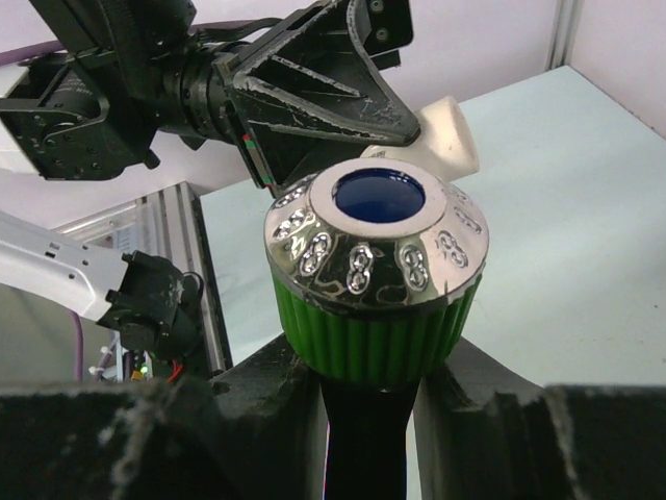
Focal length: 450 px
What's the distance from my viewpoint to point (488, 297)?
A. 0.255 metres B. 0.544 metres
B
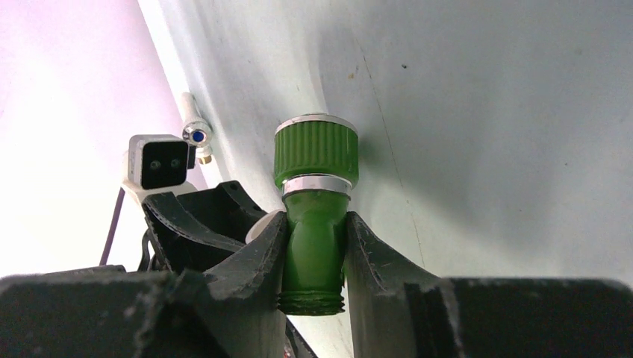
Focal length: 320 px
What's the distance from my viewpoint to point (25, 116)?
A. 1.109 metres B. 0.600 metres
B
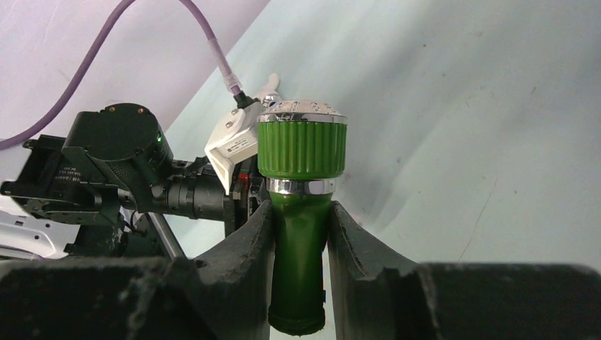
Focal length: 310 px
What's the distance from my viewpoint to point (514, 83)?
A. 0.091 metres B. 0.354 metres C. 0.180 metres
B
